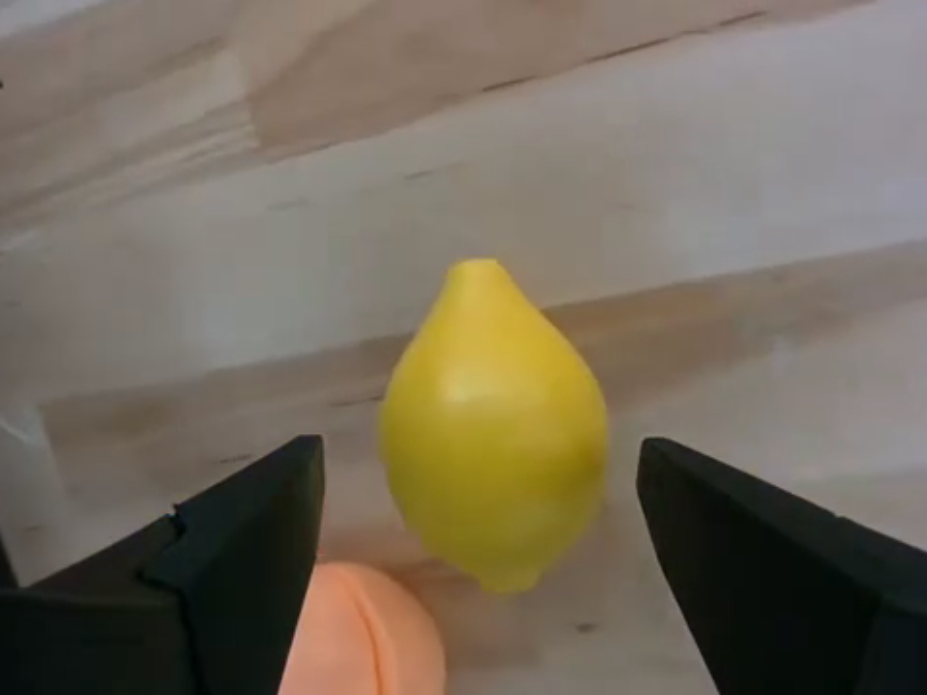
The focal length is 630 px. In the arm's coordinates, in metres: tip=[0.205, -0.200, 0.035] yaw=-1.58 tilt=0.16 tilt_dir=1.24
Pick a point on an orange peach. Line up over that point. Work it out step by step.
Orange peach: at (365, 632)
Going straight down, the gripper lands at: (485, 453)
Offset right in the image ≈ -0.025 m
Offset up in the image ≈ -0.048 m
Image right, in the arm's axes = (cos(yaw), sin(yaw)) = (cos(-1.58), sin(-1.58)) = (-0.009, -1.000)
Image up, in the arm's axes = (-sin(yaw), cos(yaw)) = (1.000, -0.009)
Move = offset right × image right + offset up × image up = -0.025 × (-0.009, -1.000) + (-0.048) × (1.000, -0.009) = (-0.048, 0.025) m
New position = tip + move = (0.205, -0.200) + (-0.048, 0.025) = (0.157, -0.175) m
Distance to move = √((-0.048)² + 0.025²) = 0.054 m
Lined up before moving (within 0.02 m)? 0.054 ≥ 0.02, so no
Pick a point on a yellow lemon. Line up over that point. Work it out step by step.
Yellow lemon: at (493, 429)
Going straight down, the gripper lands at: (485, 453)
Offset right in the image ≈ 0.002 m
Offset up in the image ≈ 0.005 m
Image right, in the arm's axes = (cos(yaw), sin(yaw)) = (cos(-1.58), sin(-1.58)) = (-0.009, -1.000)
Image up, in the arm's axes = (-sin(yaw), cos(yaw)) = (1.000, -0.009)
Move = offset right × image right + offset up × image up = 0.002 × (-0.009, -1.000) + 0.005 × (1.000, -0.009) = (0.005, -0.002) m
New position = tip + move = (0.205, -0.200) + (0.005, -0.002) = (0.210, -0.202) m
Distance to move = √(0.005² + (-0.002)²) = 0.005 m
Lined up before moving (within 0.02 m)? 0.005 < 0.02, so yes
